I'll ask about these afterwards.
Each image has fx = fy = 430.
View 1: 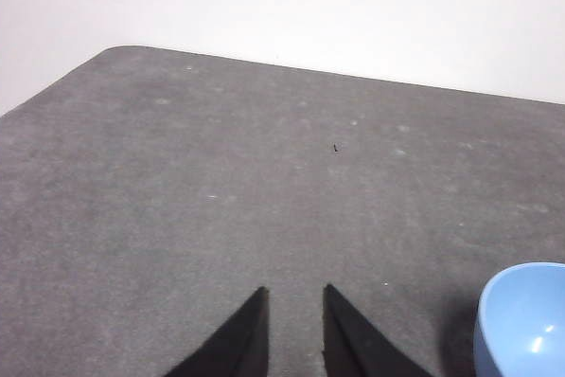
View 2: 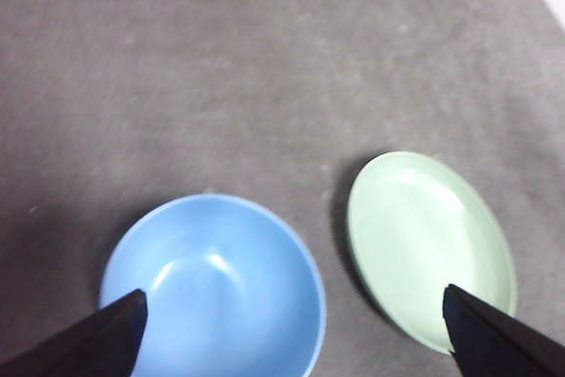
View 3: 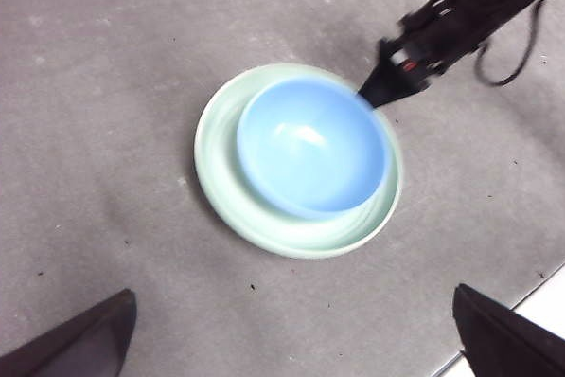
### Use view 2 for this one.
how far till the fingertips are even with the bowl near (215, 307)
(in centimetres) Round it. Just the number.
15

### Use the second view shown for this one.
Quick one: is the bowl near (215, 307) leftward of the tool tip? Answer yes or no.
Yes.

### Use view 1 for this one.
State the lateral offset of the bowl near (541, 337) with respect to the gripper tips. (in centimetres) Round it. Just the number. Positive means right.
15

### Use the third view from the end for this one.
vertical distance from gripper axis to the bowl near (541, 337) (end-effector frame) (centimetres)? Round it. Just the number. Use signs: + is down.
10

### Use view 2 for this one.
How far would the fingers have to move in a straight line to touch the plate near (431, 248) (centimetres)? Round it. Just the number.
33

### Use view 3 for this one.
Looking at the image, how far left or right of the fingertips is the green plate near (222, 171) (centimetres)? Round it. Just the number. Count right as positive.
-7

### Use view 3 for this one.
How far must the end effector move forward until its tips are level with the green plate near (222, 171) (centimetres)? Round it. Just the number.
30

